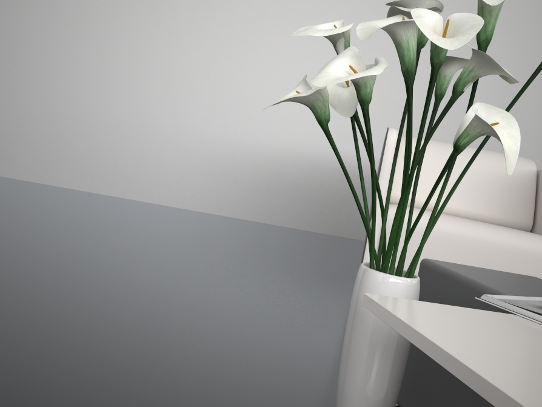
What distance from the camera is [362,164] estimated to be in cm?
390

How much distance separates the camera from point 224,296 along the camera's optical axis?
175 centimetres

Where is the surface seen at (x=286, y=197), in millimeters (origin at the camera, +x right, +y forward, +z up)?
(110, 3810, 46)

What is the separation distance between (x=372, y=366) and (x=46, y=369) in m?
0.59

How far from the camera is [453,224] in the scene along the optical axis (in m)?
1.90

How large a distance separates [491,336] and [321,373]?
72 cm

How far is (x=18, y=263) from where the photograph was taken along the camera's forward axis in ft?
5.37

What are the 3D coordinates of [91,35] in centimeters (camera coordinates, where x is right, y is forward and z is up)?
(-118, 339, 109)

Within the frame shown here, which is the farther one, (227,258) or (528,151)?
(528,151)

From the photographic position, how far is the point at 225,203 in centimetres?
372

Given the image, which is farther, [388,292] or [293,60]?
[293,60]

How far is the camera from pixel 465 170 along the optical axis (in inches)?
35.2

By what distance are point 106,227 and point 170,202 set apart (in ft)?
3.90

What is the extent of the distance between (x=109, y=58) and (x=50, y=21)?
43 cm

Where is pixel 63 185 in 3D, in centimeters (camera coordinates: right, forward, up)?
(-135, 348, 12)

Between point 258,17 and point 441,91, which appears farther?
point 258,17

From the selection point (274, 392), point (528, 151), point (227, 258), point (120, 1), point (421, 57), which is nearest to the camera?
point (274, 392)

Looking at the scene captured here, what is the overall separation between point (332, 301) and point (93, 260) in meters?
0.84

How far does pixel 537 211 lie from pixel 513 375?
6.90 feet

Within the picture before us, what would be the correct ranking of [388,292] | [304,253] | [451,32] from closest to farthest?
[451,32] < [388,292] < [304,253]

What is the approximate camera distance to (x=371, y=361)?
0.91m

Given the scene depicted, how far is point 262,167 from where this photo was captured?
3745 mm

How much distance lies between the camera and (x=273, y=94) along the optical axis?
369 cm
